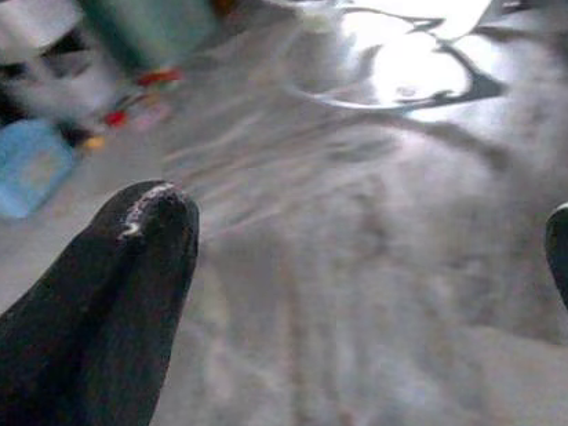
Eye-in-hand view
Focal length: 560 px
whether the surface at (367, 193) is farther from the viewer than the surface at (156, 381)
A: Yes
B: No
A
What is the distance between the surface at (508, 422) and the surface at (292, 292), measured point to point?
A: 239 mm
B: 833 mm
C: 446 mm
C
How far is it from the surface at (364, 287) over to the surface at (411, 281)?
A: 48 mm
B: 85 mm
B
Need depth of the surface at (508, 422) from the camera.
A: 1559 mm
B: 754 mm
C: 365 mm
D: 176 mm
B
Pick the nearer of the surface at (292, 292) and the surface at (149, 368).
A: the surface at (292, 292)
B: the surface at (149, 368)
B
Tell me if the surface at (364, 287) is nearer to the camera than 400 mm.
A: No
B: Yes
A
What's the camera depth reading for the surface at (411, 281)?
A: 460 mm
B: 965 mm
B
